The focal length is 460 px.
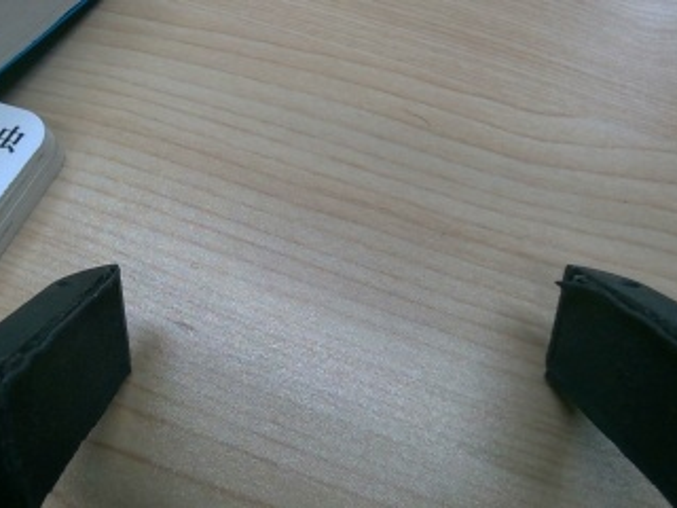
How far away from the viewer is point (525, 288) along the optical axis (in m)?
0.111

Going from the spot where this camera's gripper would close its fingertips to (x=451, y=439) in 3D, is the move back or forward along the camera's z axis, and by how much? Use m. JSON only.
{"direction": "back", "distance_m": 0.018}

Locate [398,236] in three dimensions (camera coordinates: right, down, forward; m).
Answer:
(0.014, -0.004, 0.114)

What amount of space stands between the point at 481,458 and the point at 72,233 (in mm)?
105

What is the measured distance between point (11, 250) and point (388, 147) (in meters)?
0.099

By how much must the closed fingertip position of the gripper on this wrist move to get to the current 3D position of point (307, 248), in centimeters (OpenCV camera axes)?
(-0.6, -0.8, -0.2)

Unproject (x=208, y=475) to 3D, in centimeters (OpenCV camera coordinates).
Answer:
(-2.5, 4.3, 8.7)

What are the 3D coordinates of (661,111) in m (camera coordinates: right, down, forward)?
(0.092, -0.041, 0.140)

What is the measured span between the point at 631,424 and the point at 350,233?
66 millimetres

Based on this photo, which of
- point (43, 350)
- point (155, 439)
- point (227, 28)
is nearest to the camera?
point (43, 350)

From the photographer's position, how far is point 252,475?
0.289 ft

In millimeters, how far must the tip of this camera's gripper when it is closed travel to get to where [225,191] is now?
36

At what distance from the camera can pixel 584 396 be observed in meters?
0.082

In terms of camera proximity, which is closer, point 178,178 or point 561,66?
point 178,178

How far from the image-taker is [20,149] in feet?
0.342

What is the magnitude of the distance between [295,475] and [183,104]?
10.1cm

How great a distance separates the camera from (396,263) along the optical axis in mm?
111

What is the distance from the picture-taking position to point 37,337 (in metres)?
0.058

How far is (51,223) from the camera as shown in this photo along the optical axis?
0.108m

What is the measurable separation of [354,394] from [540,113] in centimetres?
9.6

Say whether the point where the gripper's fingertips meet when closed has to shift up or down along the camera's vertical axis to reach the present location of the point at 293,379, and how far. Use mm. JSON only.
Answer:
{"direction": "down", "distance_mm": 20}

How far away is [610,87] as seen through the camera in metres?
0.142

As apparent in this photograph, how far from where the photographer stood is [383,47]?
0.144 m

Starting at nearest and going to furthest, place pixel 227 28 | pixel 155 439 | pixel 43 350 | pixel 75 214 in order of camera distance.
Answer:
1. pixel 43 350
2. pixel 155 439
3. pixel 75 214
4. pixel 227 28

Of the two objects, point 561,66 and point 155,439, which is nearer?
point 155,439

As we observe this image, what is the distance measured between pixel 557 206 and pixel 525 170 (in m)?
0.013

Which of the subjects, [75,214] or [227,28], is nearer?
[75,214]
